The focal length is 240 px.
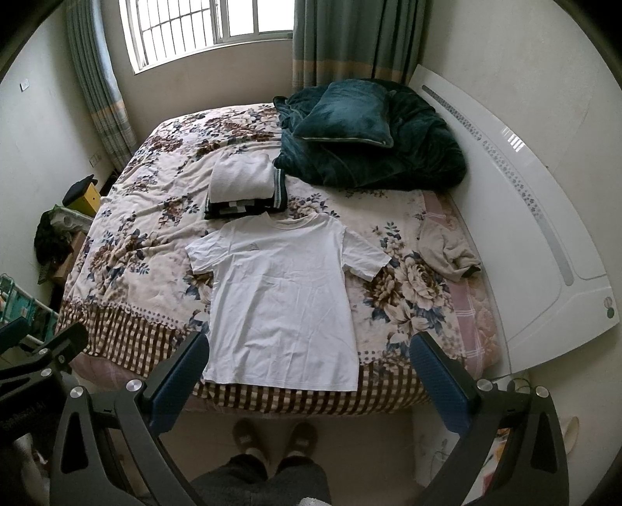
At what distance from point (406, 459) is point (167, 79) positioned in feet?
9.195

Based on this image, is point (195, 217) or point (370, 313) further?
point (195, 217)

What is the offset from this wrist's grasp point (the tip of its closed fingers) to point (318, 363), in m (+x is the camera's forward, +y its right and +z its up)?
(0.448, 0.023, -0.220)

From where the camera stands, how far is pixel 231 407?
1.748ft

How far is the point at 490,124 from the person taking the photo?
25.84 inches

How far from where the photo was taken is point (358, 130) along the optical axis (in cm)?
76.4

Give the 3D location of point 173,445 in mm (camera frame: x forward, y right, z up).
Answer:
(733, -628, -842)

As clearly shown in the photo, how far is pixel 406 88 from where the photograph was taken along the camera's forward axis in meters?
1.052

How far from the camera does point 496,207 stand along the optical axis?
2.279ft

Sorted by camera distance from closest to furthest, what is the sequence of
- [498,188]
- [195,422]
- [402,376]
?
1. [402,376]
2. [498,188]
3. [195,422]

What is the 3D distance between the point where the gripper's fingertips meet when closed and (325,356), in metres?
0.505

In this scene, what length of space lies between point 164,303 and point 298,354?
1.414 feet

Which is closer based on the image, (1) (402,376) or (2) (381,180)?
(1) (402,376)

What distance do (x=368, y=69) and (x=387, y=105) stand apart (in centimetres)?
66.0

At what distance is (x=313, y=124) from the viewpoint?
825 millimetres

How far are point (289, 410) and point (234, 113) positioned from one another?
159.8 cm

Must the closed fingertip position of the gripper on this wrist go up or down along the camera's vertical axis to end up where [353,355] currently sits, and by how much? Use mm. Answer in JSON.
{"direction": "down", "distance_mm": 205}

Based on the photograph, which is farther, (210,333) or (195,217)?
(195,217)

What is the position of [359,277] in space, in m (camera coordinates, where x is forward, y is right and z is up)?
(0.718, 0.153, -0.044)

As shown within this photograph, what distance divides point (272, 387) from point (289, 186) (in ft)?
2.387

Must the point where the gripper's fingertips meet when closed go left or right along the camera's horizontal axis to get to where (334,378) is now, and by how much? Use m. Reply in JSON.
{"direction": "right", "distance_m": 0.065}

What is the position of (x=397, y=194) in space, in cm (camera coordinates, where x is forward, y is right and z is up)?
(94.1, 37.7, 29.2)

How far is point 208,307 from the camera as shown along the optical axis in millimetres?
644

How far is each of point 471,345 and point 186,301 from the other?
89.8 centimetres

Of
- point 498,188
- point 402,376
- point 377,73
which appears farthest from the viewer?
point 377,73

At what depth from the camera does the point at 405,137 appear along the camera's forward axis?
2.655ft

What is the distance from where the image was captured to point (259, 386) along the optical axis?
0.541 meters
